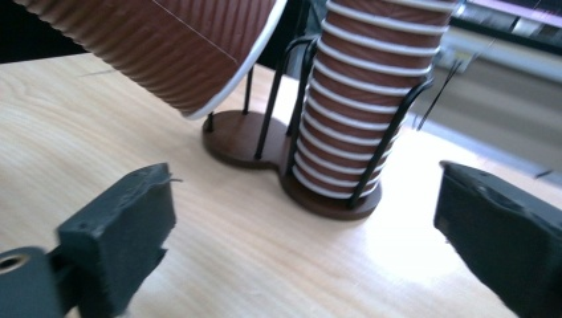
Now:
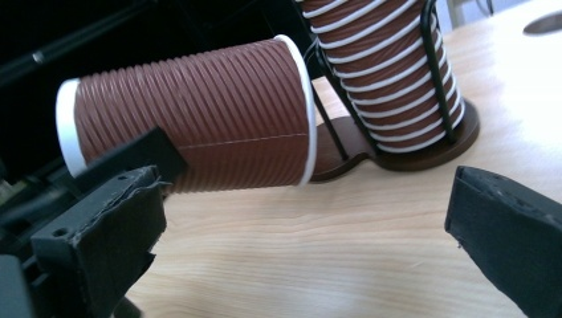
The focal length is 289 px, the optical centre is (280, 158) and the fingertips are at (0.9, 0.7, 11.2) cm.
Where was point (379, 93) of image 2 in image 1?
[331, 124]
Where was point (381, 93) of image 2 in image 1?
[332, 125]
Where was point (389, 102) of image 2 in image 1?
[331, 138]
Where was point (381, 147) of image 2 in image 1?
[294, 170]
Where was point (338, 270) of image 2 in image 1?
[178, 255]
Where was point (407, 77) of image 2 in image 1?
[362, 130]
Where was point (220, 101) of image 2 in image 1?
out of view
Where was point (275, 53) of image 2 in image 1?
out of view
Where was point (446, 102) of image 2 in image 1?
[371, 173]
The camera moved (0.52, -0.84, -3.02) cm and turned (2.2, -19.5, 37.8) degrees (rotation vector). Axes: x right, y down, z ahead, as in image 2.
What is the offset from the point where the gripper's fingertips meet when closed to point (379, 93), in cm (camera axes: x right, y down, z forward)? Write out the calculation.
Match in image 1: (331, 124)
Lens distortion: small
Corrected for the turn = (331, 124) rotated by (-2.2, 19.5, -37.8) degrees = (402, 71)
Disparity in x = 402 - 379 = 23 px
Pixels from centre = 402 - 280 = 122 px
Depth = (focal length * move right - pixels from centre * move ahead) / disparity = (289 * 0.52 - 122 * (-3.02)) / 23 = (150.28 - (-368.44)) / 23 = 518.72 / 23 = 22.6 cm
Right of the camera = (x - centre x) * depth / focal length = (379 - 280) * 22.6 / 289 = 7.7 cm
Down from the camera = (y - centre y) * depth / focal length = (93 - 158) * 22.6 / 289 = -5.1 cm
From the fingertips = (right, down, depth) - fingertips = (7.7, -5.1, 22.6) - (0.9, 0.7, 11.2) = (6.8, -5.8, 11.4) cm
Between the fingers? no
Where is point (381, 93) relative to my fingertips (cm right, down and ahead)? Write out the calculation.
Match in image 1: (332, 125)
Lens distortion: small
Corrected for the turn = (332, 125) rotated by (-2.2, 19.5, -37.8) degrees = (403, 71)
Disparity in x = 403 - 381 = 22 px
Pixels from centre = 403 - 280 = 123 px
Depth = (focal length * move right - pixels from centre * move ahead) / disparity = (289 * 0.52 - 123 * (-3.02)) / 22 = (150.28 - (-371.46)) / 22 = 521.74 / 22 = 23.7 cm
Right of the camera = (x - centre x) * depth / focal length = (381 - 280) * 23.7 / 289 = 8.3 cm
Down from the camera = (y - centre y) * depth / focal length = (93 - 158) * 23.7 / 289 = -5.3 cm
From the fingertips = (right, down, depth) - fingertips = (8.3, -5.3, 23.7) - (0.9, 0.7, 11.2) = (7.4, -6.0, 12.5) cm
Between the fingers? no
